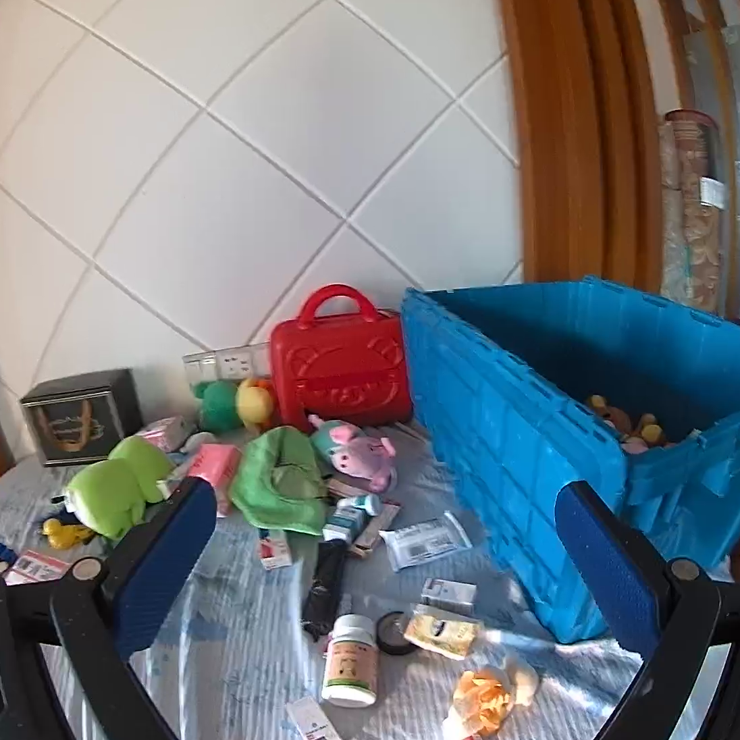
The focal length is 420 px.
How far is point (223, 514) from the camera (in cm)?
59.4
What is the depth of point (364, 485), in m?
0.681
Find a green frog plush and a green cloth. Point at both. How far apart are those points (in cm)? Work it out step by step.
Green frog plush: pixel (120, 486), depth ≈ 55.1 cm
Green cloth: pixel (279, 479), depth ≈ 62.6 cm
Difference in the image plane ≈ 25.7 cm
Depth difference = 62.6 - 55.1 = 7.5 cm
Distance = √(difference in the image plane² + depth difference²) = √(25.7² + 7.5²) = 26.8 cm
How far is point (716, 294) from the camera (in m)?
1.040
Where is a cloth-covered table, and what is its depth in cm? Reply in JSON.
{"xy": [221, 668], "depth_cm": 35.1}
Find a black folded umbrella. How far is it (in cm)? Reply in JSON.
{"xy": [326, 580], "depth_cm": 46.1}
